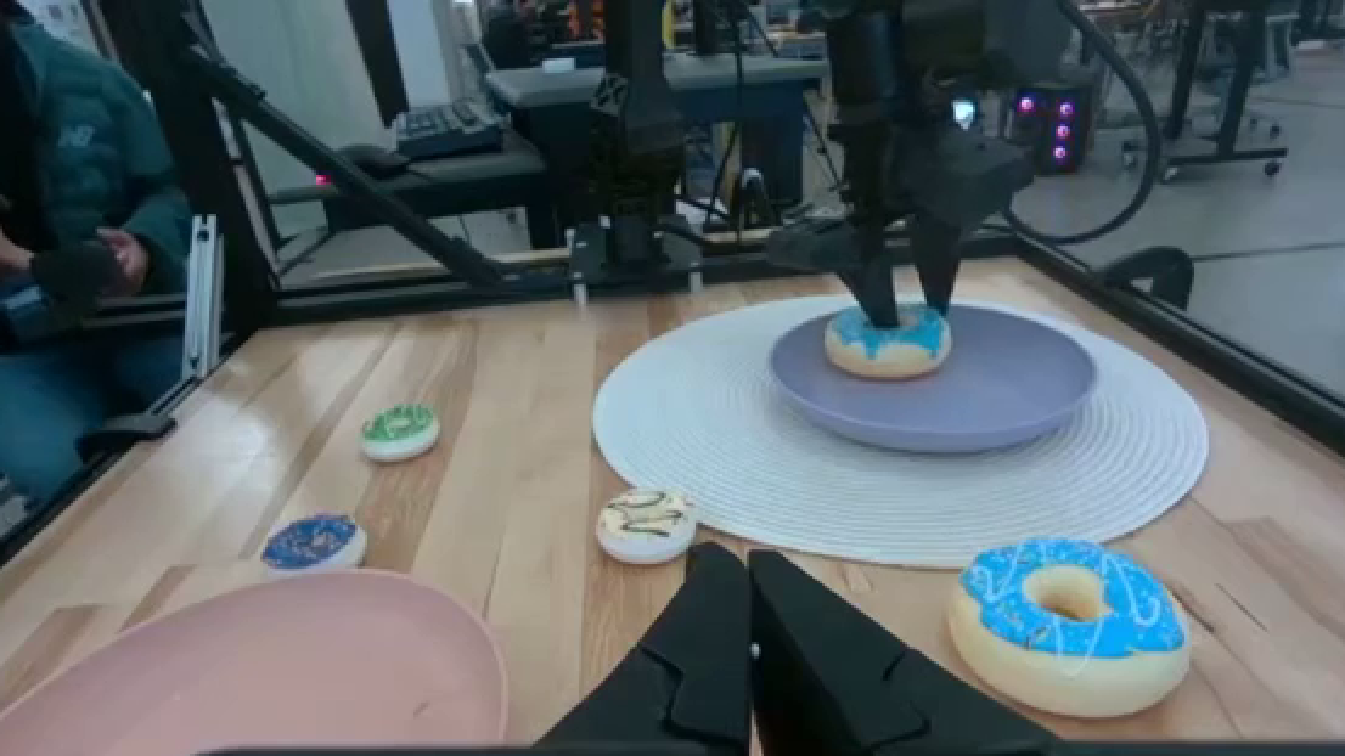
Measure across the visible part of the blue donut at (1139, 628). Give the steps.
True span ~ 7.0 cm
Edge pixels: (976, 599), (1171, 599)
Apparent span = 1171 - 976 = 195 px
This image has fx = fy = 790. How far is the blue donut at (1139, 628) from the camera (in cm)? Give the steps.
Depth = focal length * true span / apparent span = 790 * 7.0 / 195 = 28.4 cm
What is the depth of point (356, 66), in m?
3.96
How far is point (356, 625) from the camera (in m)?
0.34
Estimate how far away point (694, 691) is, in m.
0.07
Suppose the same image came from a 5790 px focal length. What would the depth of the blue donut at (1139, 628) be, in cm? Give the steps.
Depth = focal length * true span / apparent span = 5790 * 7.0 / 195 = 207.8 cm
